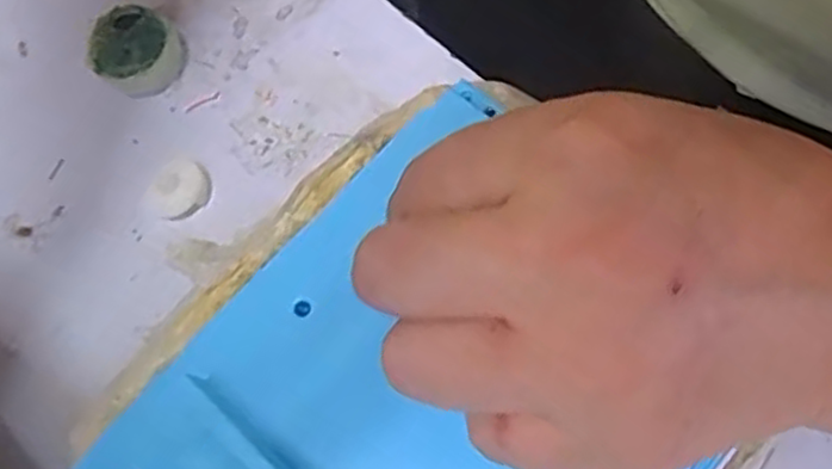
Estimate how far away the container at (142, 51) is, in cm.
31.7
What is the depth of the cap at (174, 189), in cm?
30.0
